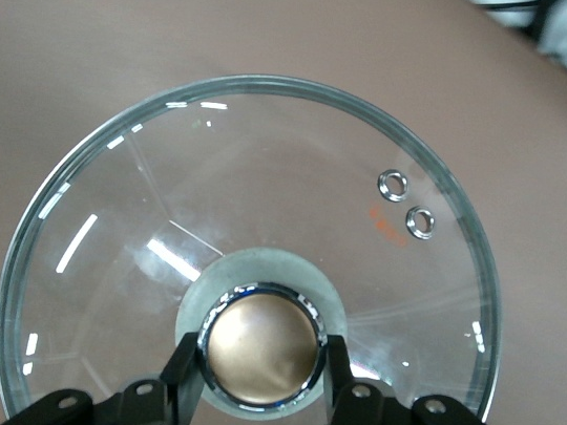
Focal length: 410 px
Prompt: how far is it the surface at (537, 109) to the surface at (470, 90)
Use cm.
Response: Approximately 6.5 cm.

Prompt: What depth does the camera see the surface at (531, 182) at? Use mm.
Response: I'd say 372 mm.

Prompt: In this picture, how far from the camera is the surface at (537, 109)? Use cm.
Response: It's about 36.8 cm away.

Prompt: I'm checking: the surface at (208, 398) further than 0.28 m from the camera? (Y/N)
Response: N.

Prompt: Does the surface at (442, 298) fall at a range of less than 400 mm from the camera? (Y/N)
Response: Y.

